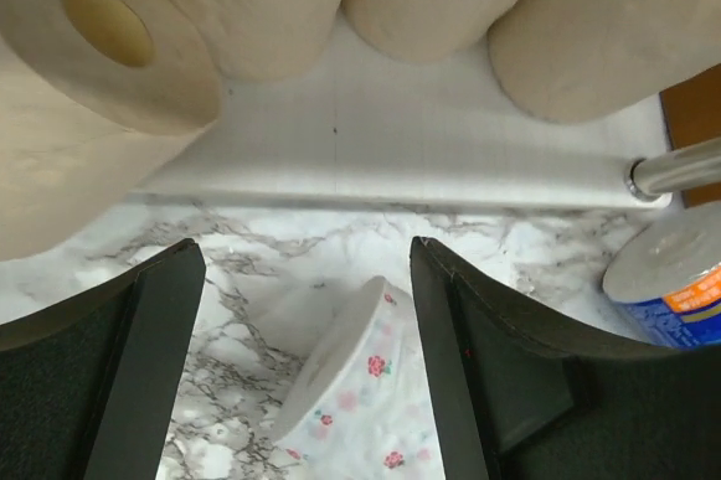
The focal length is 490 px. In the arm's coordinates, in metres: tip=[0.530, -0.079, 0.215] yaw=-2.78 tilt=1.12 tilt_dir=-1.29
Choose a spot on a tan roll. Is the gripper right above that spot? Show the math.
Tan roll: at (71, 82)
Spot straight below the gripper: (267, 282)
Gap right in the image ≈ -0.081 m
Gap up in the image ≈ 0.060 m
Image right, in the arm's axes = (cos(yaw), sin(yaw)) = (cos(-2.78), sin(-2.78)) = (-0.935, -0.354)
Image up, in the arm's axes = (-sin(yaw), cos(yaw)) = (0.354, -0.935)
Move = gap right × image right + gap up × image up = -0.081 × (-0.935, -0.354) + 0.060 × (0.354, -0.935) = (0.097, -0.027) m
New position = tip + move = (0.530, -0.079) + (0.097, -0.027) = (0.627, -0.106) m
Distance to move = √(0.097² + (-0.027)²) = 0.101 m
Lined up (within 0.02 m)? 0.101 ≥ 0.02, so no
